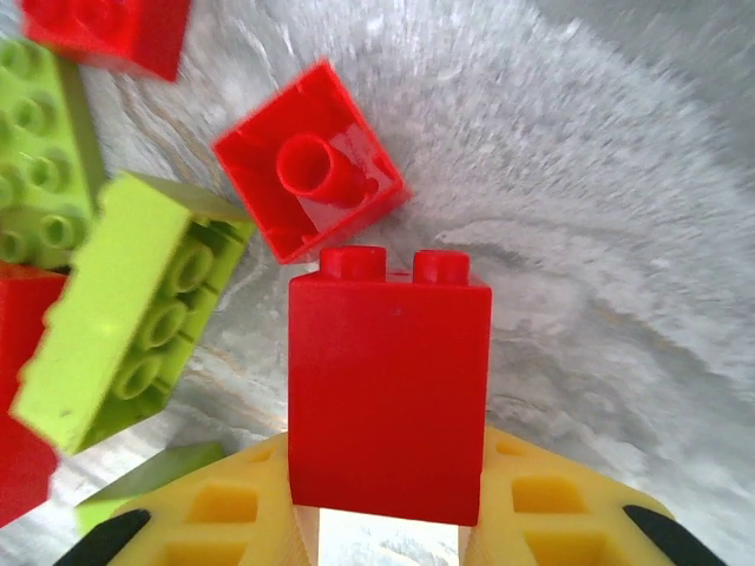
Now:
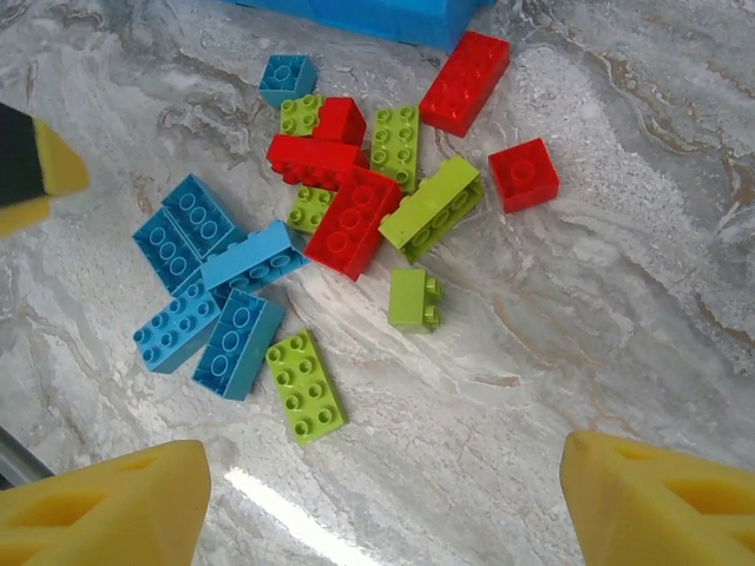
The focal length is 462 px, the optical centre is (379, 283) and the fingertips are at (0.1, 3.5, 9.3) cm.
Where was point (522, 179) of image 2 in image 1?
[306, 190]
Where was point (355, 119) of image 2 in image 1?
out of view
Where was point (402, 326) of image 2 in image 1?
out of view
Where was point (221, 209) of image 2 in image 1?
out of view
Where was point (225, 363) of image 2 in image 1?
out of view
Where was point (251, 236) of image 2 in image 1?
out of view
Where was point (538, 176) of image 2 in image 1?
[345, 170]
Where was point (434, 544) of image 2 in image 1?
out of view
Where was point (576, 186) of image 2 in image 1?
[453, 149]
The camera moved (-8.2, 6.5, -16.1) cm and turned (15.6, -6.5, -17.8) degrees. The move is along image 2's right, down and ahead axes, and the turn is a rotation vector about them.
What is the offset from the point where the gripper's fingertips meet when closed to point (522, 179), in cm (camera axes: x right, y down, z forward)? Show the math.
Same point in image 1: (306, 190)
Lens distortion: small
Without the rotation = (306, 190) rotated by (-15.6, 6.5, 17.8) degrees = (371, 306)
Shift in x = 371 - 522 = -151 px
Pixels from centre = 371 - 379 = -8 px
Depth = (focal length · move right - pixels from centre · move ahead) / shift = (462 · (-8.2) - (-8) · (-16.1)) / (-151) = (-3788.4 - 128.8) / (-151) = -3917.2 / (-151) = 25.9 cm
Right of the camera = (x - centre x) · depth / focal length = (522 - 379) · 25.9 / 462 = 8.0 cm
Down from the camera = (y - centre y) · depth / focal length = (179 - 283) · 25.9 / 462 = -5.8 cm
From the fingertips = (right, down, depth) - fingertips = (8.0, -5.8, 25.9) - (0.1, 3.5, 9.3) = (7.9, -9.3, 16.6) cm
Would closing now pinch that exact spot? no
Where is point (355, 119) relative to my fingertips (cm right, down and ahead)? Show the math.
Same point in image 1: out of view, so can't triangulate
Depth by eye ≈ 30.8 cm
Right of the camera = (x - centre x) · depth / focal length = (355 - 379) · 30.8 / 462 = -1.6 cm
Down from the camera = (y - centre y) · depth / focal length = (119 - 283) · 30.8 / 462 = -10.9 cm
From the fingertips = (right, down, depth) - fingertips = (-1.6, -10.9, 30.8) - (0.1, 3.5, 9.3) = (-1.7, -14.4, 21.5) cm
Would closing now pinch that exact spot? no
